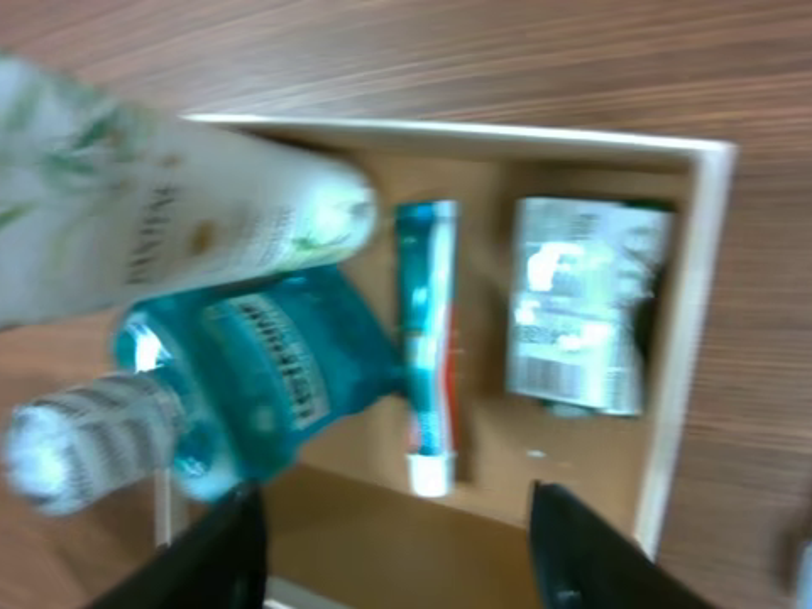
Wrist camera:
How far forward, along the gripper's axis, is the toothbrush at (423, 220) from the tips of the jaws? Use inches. Around 7.1 in to go.
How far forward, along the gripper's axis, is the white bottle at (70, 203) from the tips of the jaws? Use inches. Around 2.1 in to go.
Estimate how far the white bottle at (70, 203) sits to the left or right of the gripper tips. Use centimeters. My estimate is 8.1 cm left.
